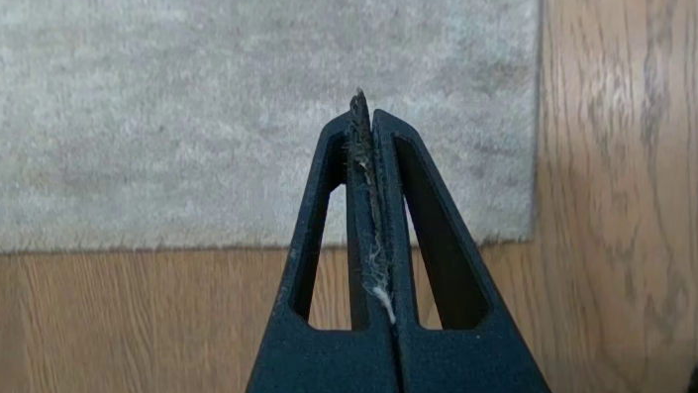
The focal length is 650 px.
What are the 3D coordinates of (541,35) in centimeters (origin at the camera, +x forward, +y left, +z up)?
(57.5, -17.0, 14.4)

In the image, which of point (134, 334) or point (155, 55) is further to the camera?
point (134, 334)

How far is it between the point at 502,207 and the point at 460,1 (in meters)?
0.18

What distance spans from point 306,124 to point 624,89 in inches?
11.28

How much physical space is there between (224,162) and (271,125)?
0.06 metres

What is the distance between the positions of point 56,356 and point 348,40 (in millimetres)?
413

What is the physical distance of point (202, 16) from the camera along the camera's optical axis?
56.6 cm

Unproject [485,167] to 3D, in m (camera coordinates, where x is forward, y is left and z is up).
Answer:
(0.573, -0.119, 0.026)

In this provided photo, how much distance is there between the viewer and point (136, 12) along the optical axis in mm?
566

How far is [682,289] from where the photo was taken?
1.999ft

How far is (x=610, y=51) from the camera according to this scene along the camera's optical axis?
1.904ft

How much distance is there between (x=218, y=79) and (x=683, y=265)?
0.46m

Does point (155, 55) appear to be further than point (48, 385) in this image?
No

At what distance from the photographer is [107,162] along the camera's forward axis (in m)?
0.58

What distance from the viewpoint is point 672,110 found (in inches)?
23.11

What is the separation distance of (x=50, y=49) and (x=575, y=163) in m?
0.49

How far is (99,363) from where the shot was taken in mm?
617

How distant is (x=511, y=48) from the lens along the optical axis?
56.5 centimetres

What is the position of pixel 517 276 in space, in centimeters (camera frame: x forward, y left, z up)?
(60.8, -15.4, -7.3)

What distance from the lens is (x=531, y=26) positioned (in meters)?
0.56

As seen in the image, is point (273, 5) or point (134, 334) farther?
point (134, 334)
